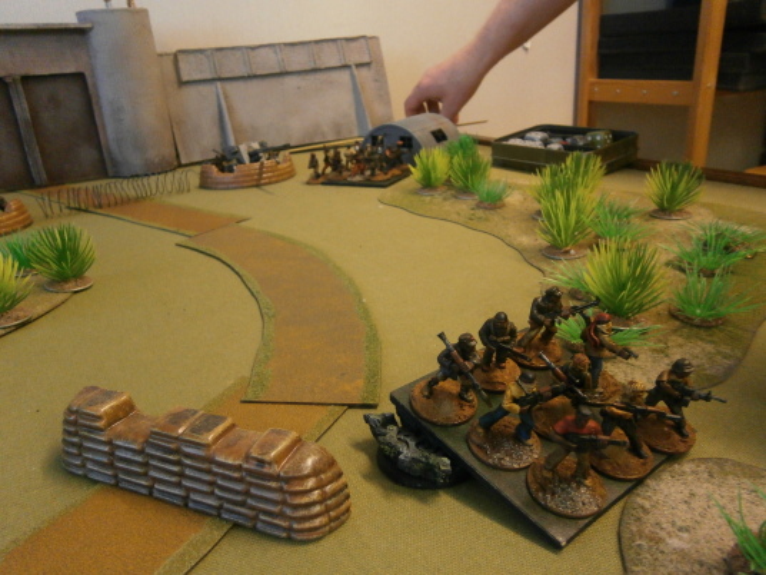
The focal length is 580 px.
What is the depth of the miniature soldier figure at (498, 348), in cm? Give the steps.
Edges: (499, 311), (499, 393)
Actual size: about 3.3 cm
Size in the image = 393 - 311 = 82 px
Depth = focal length * actual size / size in the image = 580 * 3.3 / 82 = 23.3 cm
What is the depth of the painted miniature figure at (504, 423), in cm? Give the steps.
Edges: (521, 371), (521, 469)
Actual size: about 3.3 cm
Size in the image = 469 - 371 = 98 px
Depth = focal length * actual size / size in the image = 580 * 3.3 / 98 = 19.5 cm
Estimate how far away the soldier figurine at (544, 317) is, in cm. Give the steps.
Edges: (551, 286), (531, 348)
Actual size: about 2.7 cm
Size in the image = sqrt((551 - 531)^2 + (348 - 286)^2) = 65 px
Depth = focal length * actual size / size in the image = 580 * 2.7 / 65 = 24.1 cm
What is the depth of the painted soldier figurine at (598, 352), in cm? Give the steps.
Edges: (603, 311), (596, 389)
Actual size: about 2.9 cm
Size in the image = sqrt((603 - 596)^2 + (389 - 311)^2) = 78 px
Depth = focal length * actual size / size in the image = 580 * 2.9 / 78 = 21.6 cm
